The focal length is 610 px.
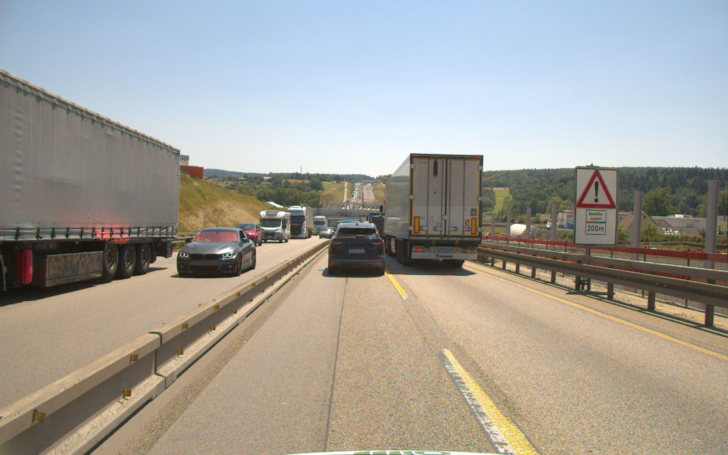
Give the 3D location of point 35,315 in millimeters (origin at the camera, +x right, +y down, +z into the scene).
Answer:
(-5461, 1431, 10011)

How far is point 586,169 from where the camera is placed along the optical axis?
1622cm

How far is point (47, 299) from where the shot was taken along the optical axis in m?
12.4

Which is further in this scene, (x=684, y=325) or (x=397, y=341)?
(x=684, y=325)

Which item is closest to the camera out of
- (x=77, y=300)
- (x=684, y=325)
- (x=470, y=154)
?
(x=684, y=325)

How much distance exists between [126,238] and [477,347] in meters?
11.9

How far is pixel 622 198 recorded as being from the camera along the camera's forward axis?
1637 cm

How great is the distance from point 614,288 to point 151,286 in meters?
11.1

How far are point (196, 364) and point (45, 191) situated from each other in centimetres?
734

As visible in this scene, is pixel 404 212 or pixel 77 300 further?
pixel 404 212

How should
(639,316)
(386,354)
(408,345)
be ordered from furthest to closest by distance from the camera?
(639,316) → (408,345) → (386,354)

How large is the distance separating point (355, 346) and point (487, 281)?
409 inches

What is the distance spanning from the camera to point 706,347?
320 inches

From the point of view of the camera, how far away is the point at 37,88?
11711 mm

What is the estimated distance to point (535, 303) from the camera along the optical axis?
12.6 m

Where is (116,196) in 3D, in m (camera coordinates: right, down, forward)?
(-6.45, -0.65, 15.60)

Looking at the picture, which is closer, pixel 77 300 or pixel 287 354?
pixel 287 354

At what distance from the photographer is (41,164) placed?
1190 centimetres

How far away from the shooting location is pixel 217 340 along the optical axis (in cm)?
766

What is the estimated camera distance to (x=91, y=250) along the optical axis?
1571 cm

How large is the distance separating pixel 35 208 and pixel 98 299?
2053 mm

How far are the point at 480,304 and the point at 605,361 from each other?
204 inches

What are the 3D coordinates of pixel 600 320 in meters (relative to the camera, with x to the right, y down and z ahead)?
(3.89, 1.56, 10.33)
